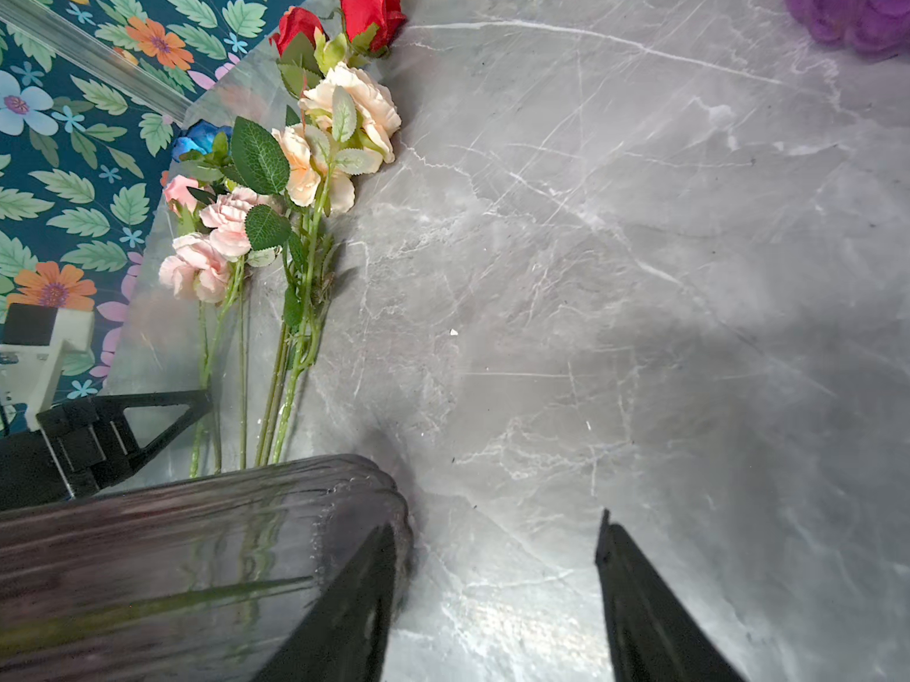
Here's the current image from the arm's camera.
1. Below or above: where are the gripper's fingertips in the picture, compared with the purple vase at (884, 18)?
Below
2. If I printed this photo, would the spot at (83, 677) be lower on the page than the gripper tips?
Yes
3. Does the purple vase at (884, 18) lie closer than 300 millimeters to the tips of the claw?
Yes
